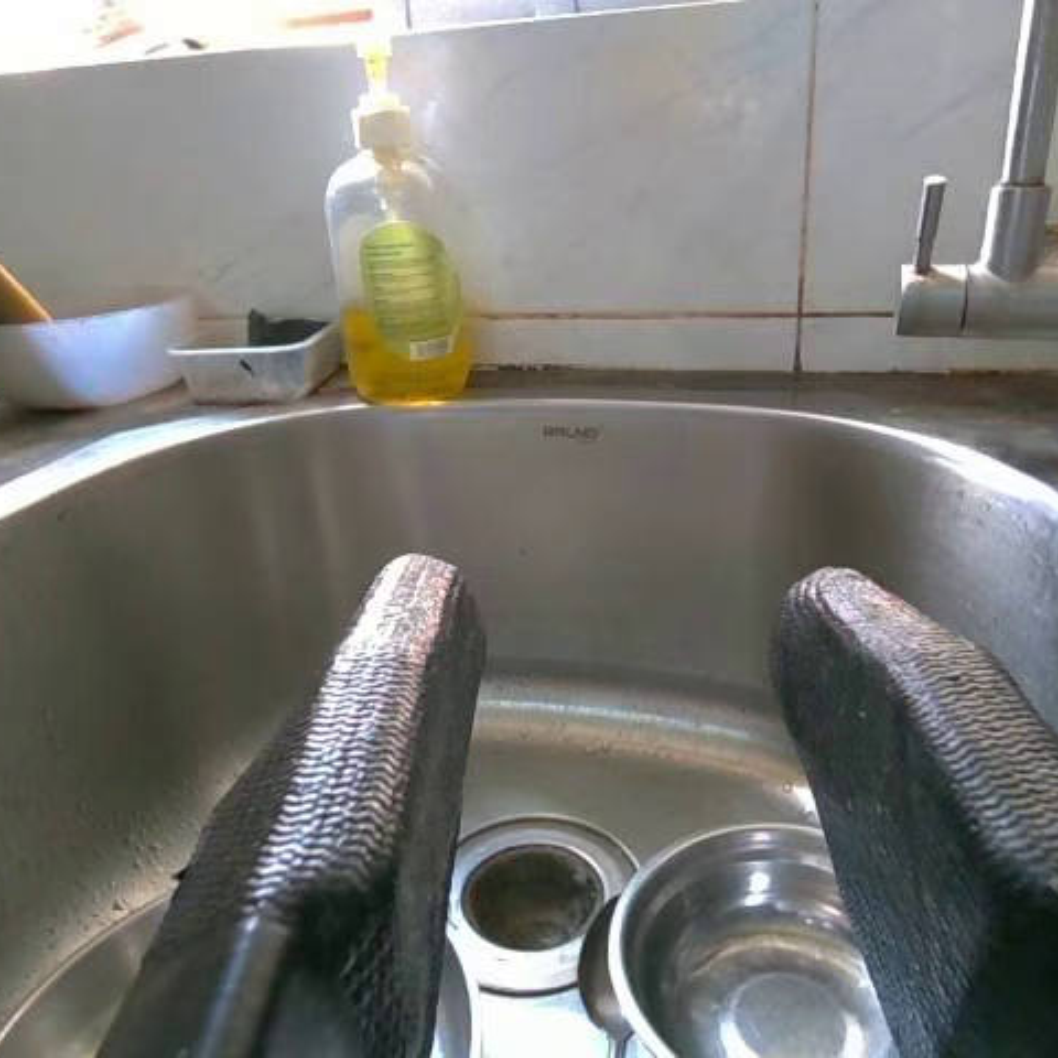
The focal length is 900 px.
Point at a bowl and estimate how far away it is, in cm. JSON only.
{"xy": [106, 358], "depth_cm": 49.9}
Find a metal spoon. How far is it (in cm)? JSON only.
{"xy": [591, 970], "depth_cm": 38.2}
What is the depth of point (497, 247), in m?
0.516
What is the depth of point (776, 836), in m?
0.399
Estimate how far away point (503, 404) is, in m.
0.490
